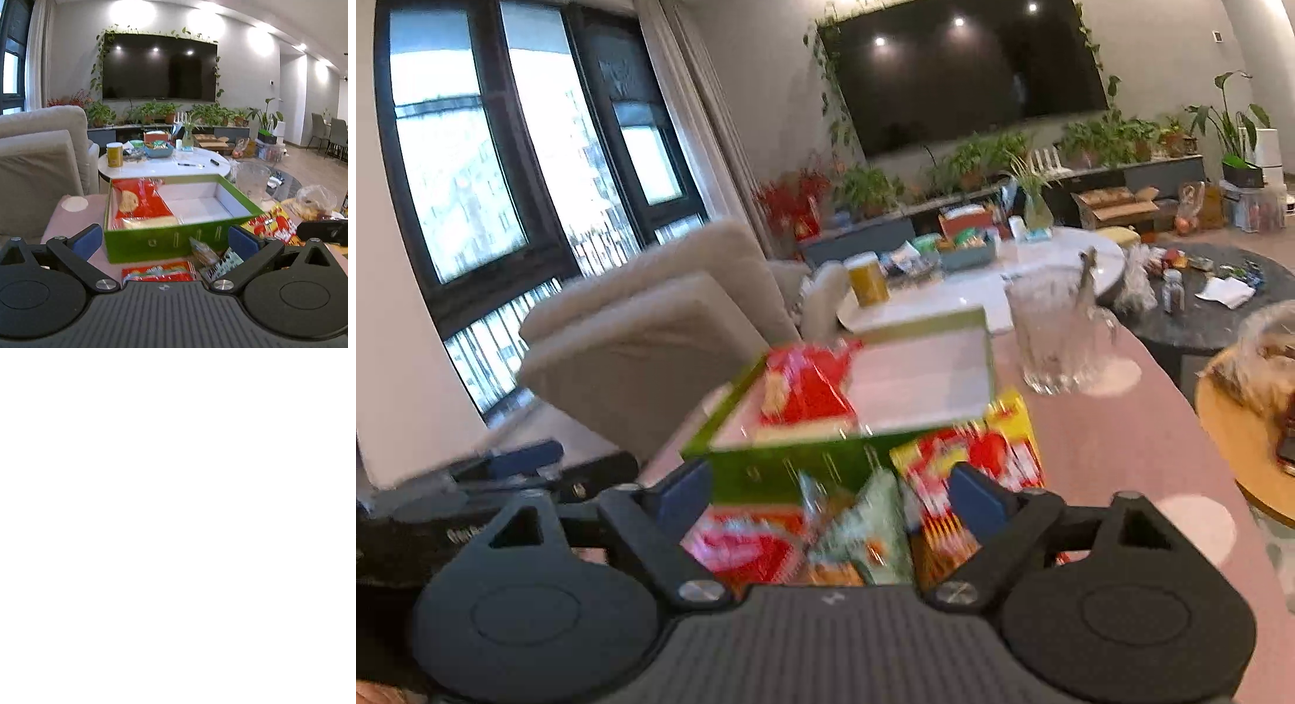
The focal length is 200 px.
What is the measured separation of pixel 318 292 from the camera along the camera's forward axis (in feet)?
0.146

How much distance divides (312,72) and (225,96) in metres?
2.520

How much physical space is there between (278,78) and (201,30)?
5.561ft

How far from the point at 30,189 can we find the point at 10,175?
0.082 m

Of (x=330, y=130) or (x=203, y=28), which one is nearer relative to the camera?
(x=203, y=28)

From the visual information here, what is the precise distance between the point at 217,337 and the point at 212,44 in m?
3.170

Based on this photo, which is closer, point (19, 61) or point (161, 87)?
point (19, 61)

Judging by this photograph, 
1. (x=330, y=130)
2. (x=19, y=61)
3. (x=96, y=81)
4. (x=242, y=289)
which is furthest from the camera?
(x=330, y=130)

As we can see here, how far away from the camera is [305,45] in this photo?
2.683 meters

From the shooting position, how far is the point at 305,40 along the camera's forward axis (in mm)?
2557

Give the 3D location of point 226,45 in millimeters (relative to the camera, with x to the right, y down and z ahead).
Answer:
(831, -1965, 2550)

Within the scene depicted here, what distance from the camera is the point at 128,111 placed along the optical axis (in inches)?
98.27

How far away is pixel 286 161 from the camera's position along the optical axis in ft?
9.621

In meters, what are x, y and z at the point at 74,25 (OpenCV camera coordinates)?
(-1.259, -1.970, 1.843)

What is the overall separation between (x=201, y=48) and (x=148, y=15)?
0.876 m

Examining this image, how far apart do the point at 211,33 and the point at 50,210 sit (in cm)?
303.3

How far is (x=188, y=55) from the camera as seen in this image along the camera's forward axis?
2.431m

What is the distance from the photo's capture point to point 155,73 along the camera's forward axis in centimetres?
240.4

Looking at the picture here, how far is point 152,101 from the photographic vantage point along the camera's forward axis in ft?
8.254

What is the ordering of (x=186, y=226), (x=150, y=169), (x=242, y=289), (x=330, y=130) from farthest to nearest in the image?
(x=330, y=130) > (x=150, y=169) > (x=186, y=226) > (x=242, y=289)

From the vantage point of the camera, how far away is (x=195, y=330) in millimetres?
40

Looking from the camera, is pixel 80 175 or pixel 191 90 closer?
pixel 80 175

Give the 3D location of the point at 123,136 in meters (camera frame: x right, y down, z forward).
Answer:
(-0.628, -0.473, 2.433)
